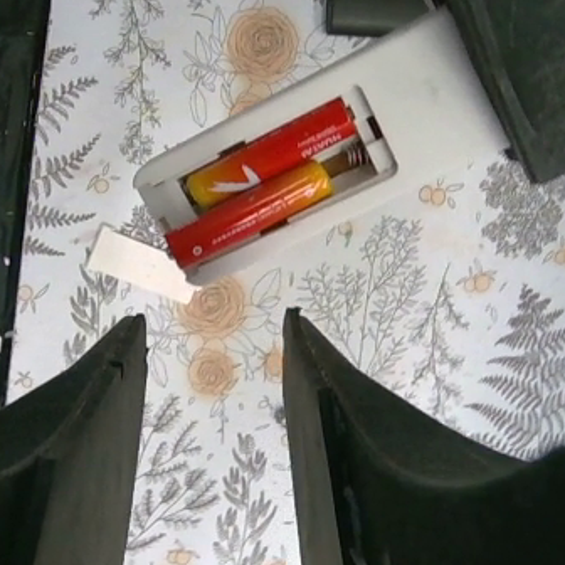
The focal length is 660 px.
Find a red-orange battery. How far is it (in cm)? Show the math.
Position in the image: (296, 142)
Opposite edges: (190, 195), (350, 115)
Span in the image = sqrt((350 - 190)^2 + (195 - 115)^2) = 179 px
True span: about 4.3 cm
Depth = focal length * true span / span in the image = 660 * 4.3 / 179 = 15.9 cm
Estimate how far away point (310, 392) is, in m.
0.102
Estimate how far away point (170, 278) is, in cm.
37.1
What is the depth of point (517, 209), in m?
0.393
